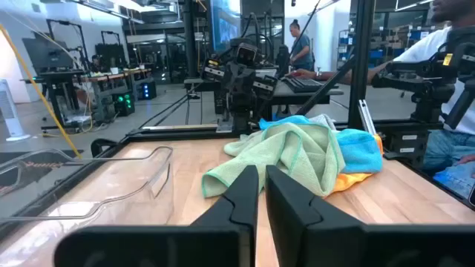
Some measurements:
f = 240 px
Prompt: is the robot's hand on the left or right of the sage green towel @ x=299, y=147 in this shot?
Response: left

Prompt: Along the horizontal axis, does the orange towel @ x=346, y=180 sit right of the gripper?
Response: yep

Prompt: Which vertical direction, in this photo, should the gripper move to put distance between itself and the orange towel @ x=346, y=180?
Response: up

